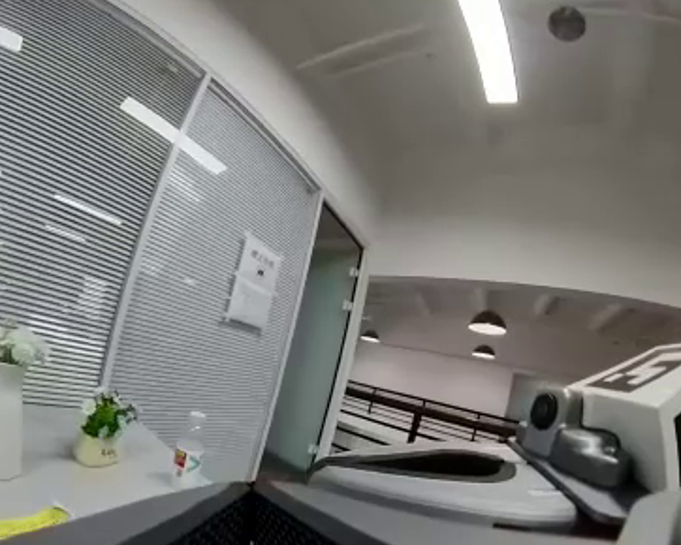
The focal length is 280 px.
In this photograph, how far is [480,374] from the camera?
496.8 centimetres

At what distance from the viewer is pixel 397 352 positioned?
5526 mm

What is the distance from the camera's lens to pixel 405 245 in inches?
116.59

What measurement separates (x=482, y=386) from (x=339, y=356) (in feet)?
11.884

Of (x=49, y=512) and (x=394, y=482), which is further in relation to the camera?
(x=49, y=512)

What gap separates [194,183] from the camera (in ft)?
4.095

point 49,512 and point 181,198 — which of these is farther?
point 181,198

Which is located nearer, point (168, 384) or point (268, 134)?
point (168, 384)

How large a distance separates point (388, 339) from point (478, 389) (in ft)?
6.215

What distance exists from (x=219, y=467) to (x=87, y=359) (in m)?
1.024

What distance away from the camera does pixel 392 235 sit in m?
3.074

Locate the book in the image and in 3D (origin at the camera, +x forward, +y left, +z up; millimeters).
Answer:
[15,525], at (117, 441, -350)

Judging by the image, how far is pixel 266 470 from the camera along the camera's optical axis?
2354mm

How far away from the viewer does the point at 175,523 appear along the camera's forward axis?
0.159 ft

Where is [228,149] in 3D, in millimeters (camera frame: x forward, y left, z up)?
(1454, 569, 700)

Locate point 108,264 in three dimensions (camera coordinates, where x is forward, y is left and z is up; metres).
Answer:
(0.850, 0.867, 0.074)

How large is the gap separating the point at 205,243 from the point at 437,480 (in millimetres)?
1413

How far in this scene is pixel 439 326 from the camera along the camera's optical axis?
5.179m
